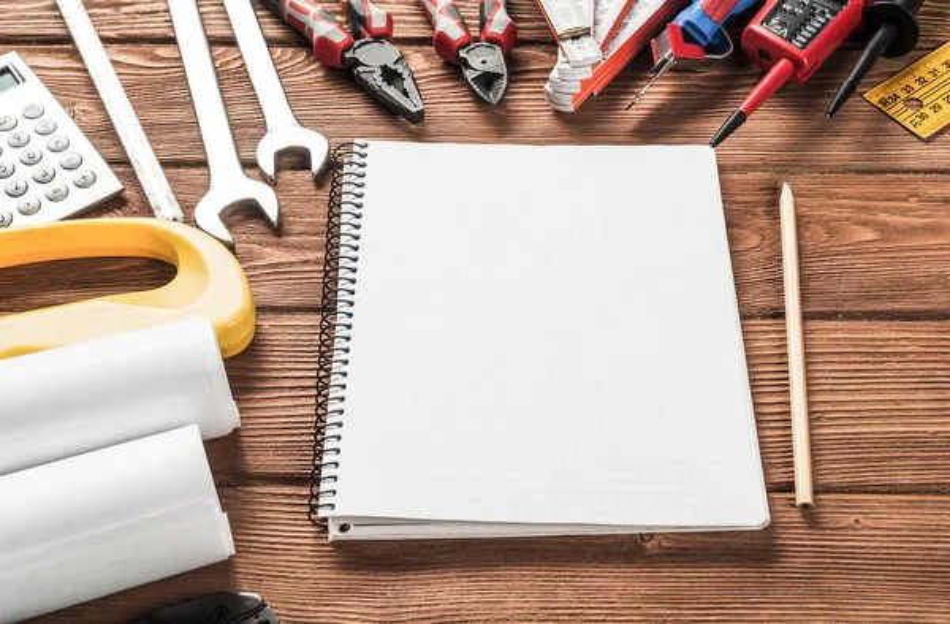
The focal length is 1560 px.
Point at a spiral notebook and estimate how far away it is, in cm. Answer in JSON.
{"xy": [529, 347], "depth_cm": 65.4}
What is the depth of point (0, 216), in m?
0.685
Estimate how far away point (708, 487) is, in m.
0.620
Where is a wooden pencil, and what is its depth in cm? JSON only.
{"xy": [795, 355], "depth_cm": 65.4}
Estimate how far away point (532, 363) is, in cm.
65.0
